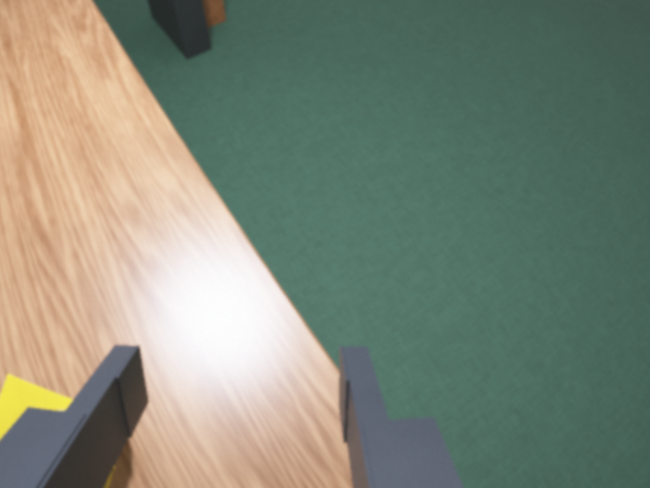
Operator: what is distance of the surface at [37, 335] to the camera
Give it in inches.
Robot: Approx. 12.4 in.
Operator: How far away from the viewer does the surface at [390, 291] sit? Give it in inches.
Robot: Approx. 40.9 in.
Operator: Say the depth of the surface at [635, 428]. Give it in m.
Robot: Approx. 0.869 m.
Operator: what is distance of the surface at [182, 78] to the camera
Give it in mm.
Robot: Approx. 1397 mm.
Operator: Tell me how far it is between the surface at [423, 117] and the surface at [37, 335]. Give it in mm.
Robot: Approx. 1196 mm.
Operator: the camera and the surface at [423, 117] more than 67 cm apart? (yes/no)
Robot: Yes.
